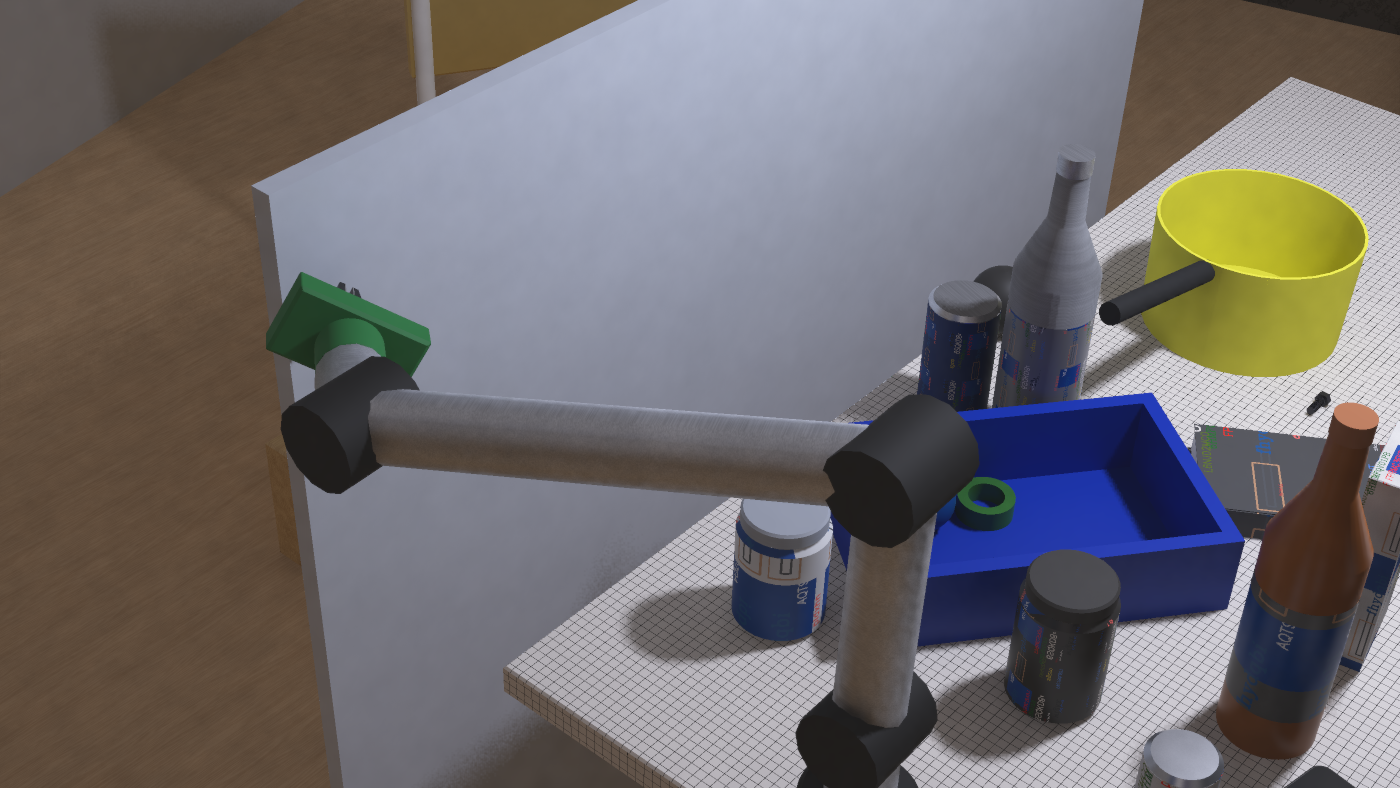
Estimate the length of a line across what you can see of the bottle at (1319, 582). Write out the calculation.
Real span ~ 7.3 cm
Opposite edges: (1256, 565), (1360, 594)
Span in the image = sqrt((1360 - 1256)**2 + (594 - 565)**2) = 108 px
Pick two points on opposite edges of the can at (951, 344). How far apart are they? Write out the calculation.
Real span ~ 6.5 cm
Opposite edges: (923, 340), (995, 351)
Span in the image = sqrt((995 - 923)**2 + (351 - 340)**2) = 73 px
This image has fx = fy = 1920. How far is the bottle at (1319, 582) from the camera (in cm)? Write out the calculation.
Depth = focal length * real span / span in the image = 1920 * 7.3 / 108 = 129.8 cm
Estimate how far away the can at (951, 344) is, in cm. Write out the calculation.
Depth = focal length * real span / span in the image = 1920 * 6.5 / 73 = 171.0 cm
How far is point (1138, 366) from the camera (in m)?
1.859
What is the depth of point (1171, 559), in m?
1.542
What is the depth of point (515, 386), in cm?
174.4
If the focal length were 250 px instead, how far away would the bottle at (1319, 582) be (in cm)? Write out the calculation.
Depth = focal length * real span / span in the image = 250 * 7.3 / 108 = 16.9 cm
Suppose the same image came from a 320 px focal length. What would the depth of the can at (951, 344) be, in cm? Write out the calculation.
Depth = focal length * real span / span in the image = 320 * 6.5 / 73 = 28.5 cm
